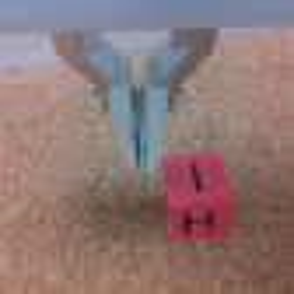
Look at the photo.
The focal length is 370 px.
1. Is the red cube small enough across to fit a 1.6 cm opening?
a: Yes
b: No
b
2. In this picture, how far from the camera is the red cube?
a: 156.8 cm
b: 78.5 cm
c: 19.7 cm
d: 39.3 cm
c
